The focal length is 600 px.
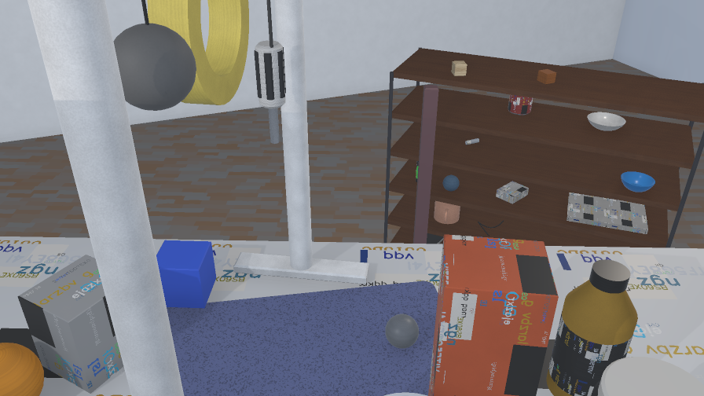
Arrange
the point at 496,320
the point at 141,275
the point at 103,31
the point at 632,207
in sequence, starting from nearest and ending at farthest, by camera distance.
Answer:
1. the point at 103,31
2. the point at 141,275
3. the point at 496,320
4. the point at 632,207

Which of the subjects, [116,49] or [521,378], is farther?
[521,378]

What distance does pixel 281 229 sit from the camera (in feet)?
7.882

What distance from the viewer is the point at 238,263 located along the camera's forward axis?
0.720 m

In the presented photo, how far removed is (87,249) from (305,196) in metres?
0.311

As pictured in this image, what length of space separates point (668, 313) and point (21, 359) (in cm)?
65.5

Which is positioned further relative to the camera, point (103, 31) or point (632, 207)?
point (632, 207)

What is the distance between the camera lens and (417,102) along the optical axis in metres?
2.048

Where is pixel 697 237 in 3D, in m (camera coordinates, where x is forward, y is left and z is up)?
(2.360, -1.357, -0.156)

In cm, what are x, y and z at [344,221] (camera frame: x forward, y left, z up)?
(244.9, 3.0, -9.8)

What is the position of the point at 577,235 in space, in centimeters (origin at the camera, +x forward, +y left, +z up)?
(209.3, -78.5, -13.0)

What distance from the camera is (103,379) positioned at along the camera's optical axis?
0.573m

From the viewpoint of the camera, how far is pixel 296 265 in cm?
70.6

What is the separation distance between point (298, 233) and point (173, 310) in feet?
0.530

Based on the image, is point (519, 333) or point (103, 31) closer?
point (103, 31)

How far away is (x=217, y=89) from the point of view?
0.394 metres

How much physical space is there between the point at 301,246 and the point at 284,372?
0.155 m

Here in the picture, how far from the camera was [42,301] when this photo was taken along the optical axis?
0.542 meters

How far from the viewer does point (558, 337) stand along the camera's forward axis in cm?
54.6

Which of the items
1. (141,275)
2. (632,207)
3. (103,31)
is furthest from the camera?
(632,207)

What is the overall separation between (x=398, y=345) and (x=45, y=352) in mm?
340

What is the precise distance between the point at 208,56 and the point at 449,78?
4.927 ft

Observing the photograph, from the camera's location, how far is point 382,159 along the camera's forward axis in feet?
9.647
